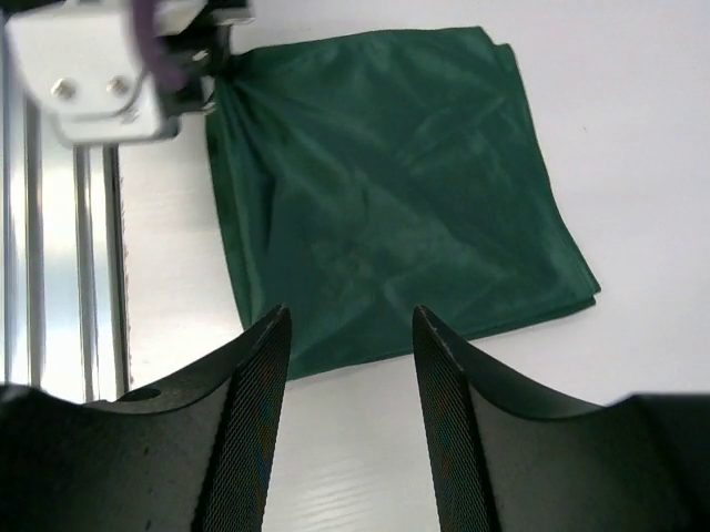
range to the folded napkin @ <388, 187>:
31.2 cm
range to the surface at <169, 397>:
7.3 cm
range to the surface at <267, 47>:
32.7 cm
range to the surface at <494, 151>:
33.2 cm
